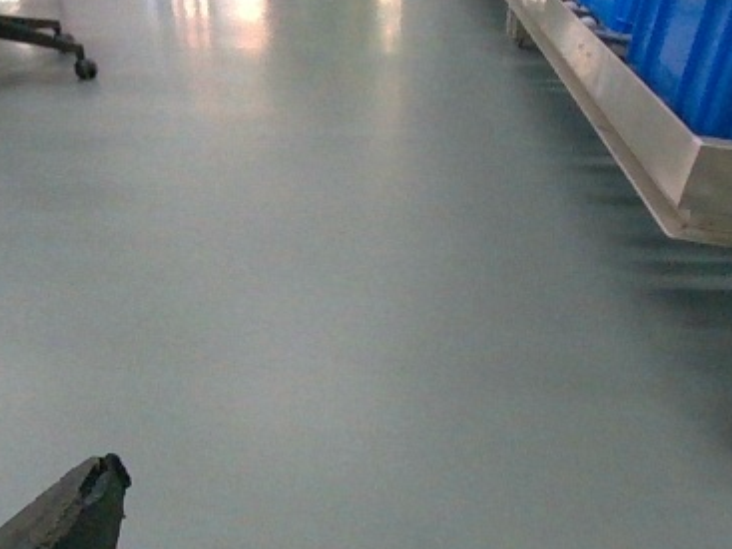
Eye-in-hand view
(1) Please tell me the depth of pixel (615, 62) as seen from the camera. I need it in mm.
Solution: It's 1060 mm away.
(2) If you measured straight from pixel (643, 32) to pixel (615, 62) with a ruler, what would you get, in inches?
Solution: Somewhere around 2.3 in.
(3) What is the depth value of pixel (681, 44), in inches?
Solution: Roughly 36.7 in from the viewpoint.
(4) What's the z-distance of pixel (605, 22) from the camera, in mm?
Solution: I'd say 1332 mm.
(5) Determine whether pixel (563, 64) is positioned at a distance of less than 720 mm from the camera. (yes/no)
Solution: No.
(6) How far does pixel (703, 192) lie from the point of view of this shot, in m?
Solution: I'd say 0.811 m.
